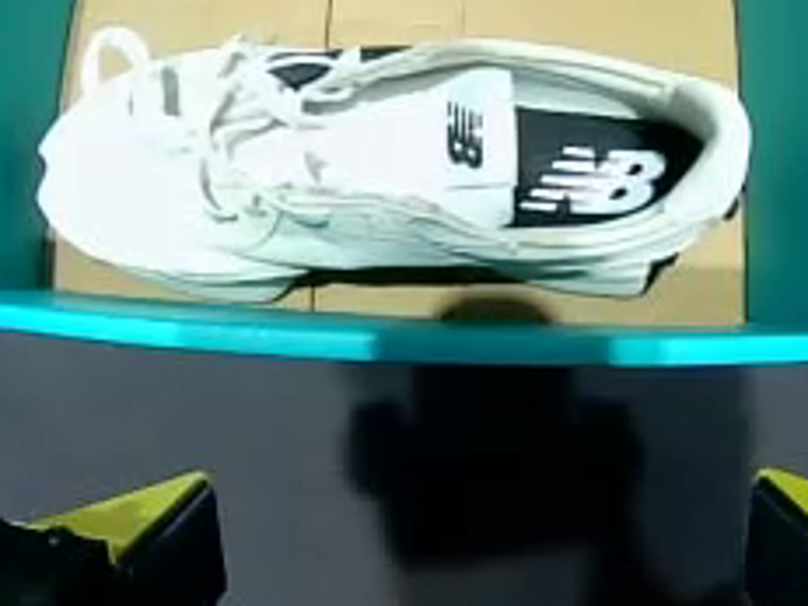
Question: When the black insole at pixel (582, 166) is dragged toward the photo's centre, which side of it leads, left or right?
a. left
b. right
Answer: a

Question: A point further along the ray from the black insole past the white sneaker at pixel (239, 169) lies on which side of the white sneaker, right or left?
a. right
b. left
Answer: b

